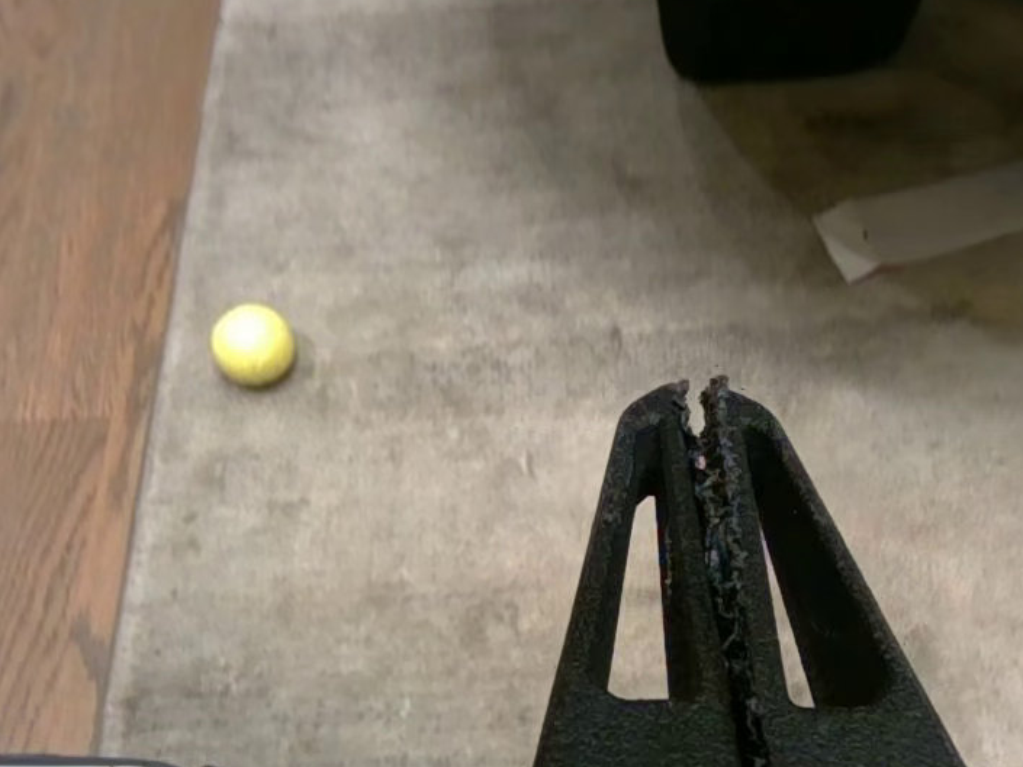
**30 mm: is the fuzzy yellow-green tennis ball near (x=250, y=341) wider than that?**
yes

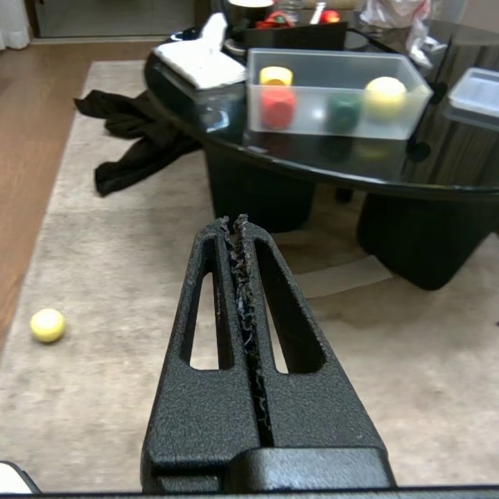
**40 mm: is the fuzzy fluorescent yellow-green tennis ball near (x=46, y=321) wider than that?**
yes

